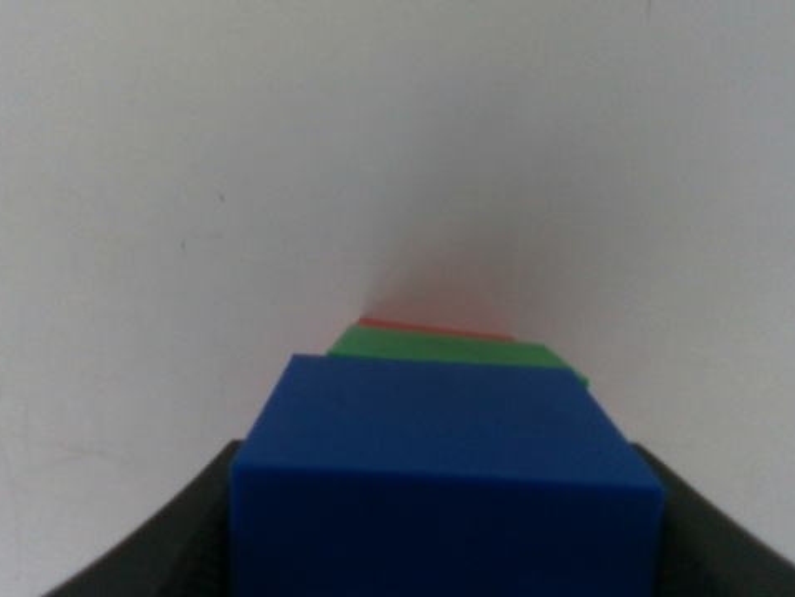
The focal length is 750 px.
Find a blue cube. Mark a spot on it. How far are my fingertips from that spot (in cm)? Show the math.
Where the fingertips would meet: at (428, 496), depth ≈ 11.9 cm
Blue cube: at (444, 473), depth ≈ 10.1 cm
Forward = object depth - fingertip depth = 10.1 - 11.9 = -1.8 cm
Right of the fingertips ≈ 0.1 cm
Down from the fingertips ≈ -0.8 cm
Total distance = √(forward² + right² + down²) = √((-1.8)² + 0.1² + (-0.8)²) = 2.0 cm
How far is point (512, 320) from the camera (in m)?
0.236
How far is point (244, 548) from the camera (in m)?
0.097
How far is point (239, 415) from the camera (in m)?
0.239
